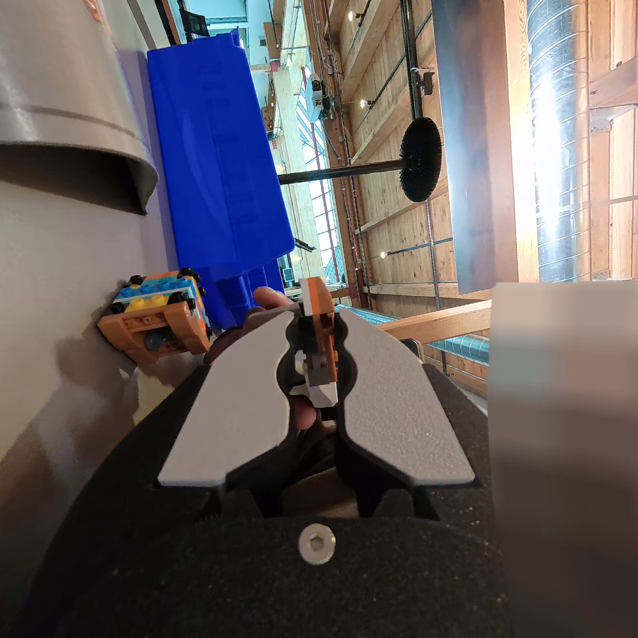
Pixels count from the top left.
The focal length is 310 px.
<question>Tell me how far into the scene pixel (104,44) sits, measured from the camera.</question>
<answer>82 millimeters</answer>
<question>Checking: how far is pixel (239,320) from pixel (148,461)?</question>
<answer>295 millimeters</answer>
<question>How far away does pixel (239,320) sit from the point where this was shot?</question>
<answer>354 millimeters</answer>
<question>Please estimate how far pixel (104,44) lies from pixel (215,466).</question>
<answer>107 millimeters</answer>
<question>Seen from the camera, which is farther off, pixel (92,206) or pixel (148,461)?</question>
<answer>pixel (92,206)</answer>
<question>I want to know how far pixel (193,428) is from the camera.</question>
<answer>73 millimeters</answer>
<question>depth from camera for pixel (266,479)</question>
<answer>68 millimeters</answer>
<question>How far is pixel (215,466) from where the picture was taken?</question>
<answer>64 millimeters</answer>
